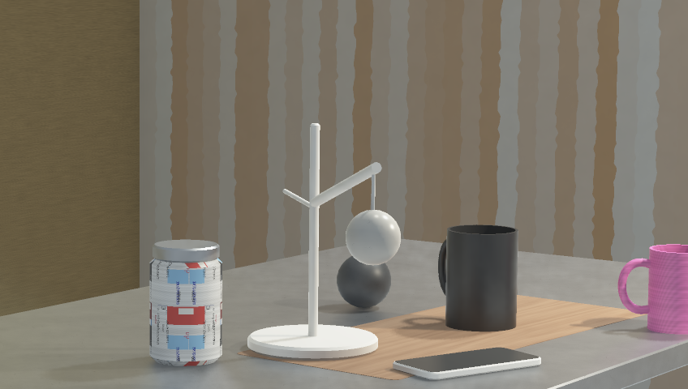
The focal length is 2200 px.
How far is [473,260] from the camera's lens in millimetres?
2522

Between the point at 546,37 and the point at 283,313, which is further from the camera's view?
the point at 546,37

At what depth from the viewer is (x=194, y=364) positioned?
2317mm

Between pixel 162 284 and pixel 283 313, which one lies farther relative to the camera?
pixel 283 313

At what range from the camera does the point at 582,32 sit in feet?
19.48

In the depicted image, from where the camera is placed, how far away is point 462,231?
2.59 m

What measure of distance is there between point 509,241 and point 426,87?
3.70 m

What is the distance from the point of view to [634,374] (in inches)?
93.98

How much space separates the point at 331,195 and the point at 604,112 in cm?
366.2

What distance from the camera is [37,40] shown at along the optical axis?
6.32m

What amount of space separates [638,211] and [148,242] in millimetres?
1656

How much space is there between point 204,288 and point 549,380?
0.37m

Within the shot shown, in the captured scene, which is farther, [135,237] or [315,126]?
[135,237]

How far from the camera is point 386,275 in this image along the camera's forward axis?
266.3cm

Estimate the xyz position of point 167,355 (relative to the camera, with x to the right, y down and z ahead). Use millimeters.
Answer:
(-186, 169, 2314)

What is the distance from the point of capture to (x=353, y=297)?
104.61 inches

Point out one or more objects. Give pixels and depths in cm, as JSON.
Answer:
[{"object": "mug", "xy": [662, 288], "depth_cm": 253.4}, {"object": "ball", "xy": [373, 237], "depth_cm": 221.7}]

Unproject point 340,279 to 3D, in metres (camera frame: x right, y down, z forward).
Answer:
(-0.004, 0.103, 2.664)
